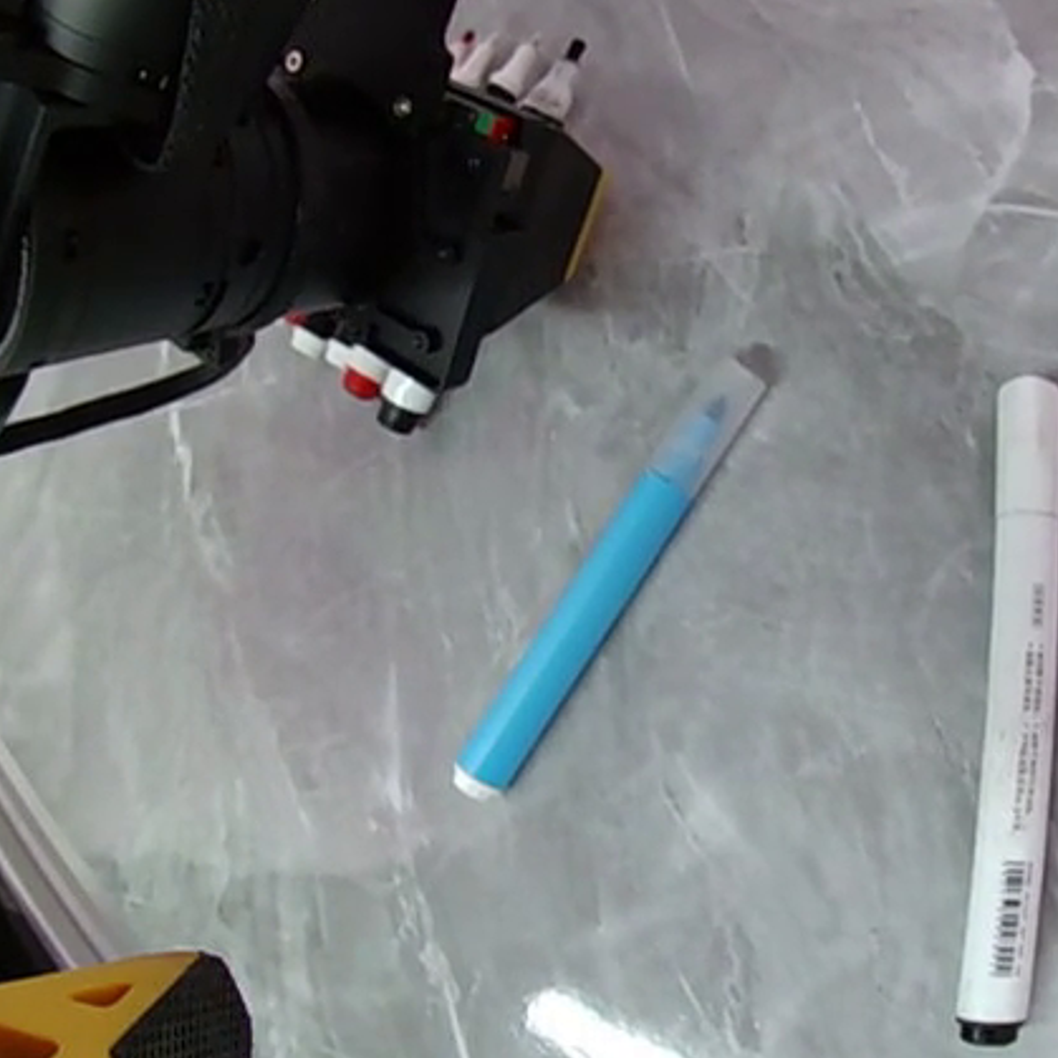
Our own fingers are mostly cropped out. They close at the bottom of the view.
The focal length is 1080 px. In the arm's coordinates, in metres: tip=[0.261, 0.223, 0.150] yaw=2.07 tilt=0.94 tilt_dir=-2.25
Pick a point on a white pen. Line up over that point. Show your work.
White pen: at (1013, 814)
Spot straight below the gripper: (996, 943)
Gap right in the picture ≈ 0.005 m
Gap up in the picture ≈ 0.027 m
Picture right, in the arm's axes = (cos(yaw), sin(yaw)) = (cos(2.07), sin(2.07)) = (-0.479, 0.878)
Picture up, in the arm's axes = (-sin(yaw), cos(yaw)) = (-0.878, -0.479)
Move = gap right · picture right + gap up · picture up = 0.005 · (-0.479, 0.878) + 0.027 · (-0.878, -0.479) = (-0.026, -0.009) m
Target = tip + move = (0.261, 0.223) + (-0.026, -0.009) = (0.235, 0.214) m
Distance to move = √((-0.026)² + (-0.009)²) = 0.028 m
Lined up before the move (within 0.02 m)? 0.028 ≥ 0.02, so no
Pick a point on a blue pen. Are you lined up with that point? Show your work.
Blue pen: at (642, 531)
Spot straight below the gripper: (996, 943)
Gap right in the picture ≈ -0.084 m
Gap up in the picture ≈ 0.105 m
Picture right, in the arm's axes = (cos(yaw), sin(yaw)) = (cos(2.07), sin(2.07)) = (-0.479, 0.878)
Picture up, in the arm's axes = (-sin(yaw), cos(yaw)) = (-0.878, -0.479)
Move = gap right · picture right + gap up · picture up = -0.084 · (-0.479, 0.878) + 0.105 · (-0.878, -0.479) = (-0.052, -0.124) m
Target = tip + move = (0.261, 0.223) + (-0.052, -0.124) = (0.209, 0.099) m
Distance to move = √((-0.052)² + (-0.124)²) = 0.134 m
Lined up (within 0.02 m)? 0.134 ≥ 0.02, so no
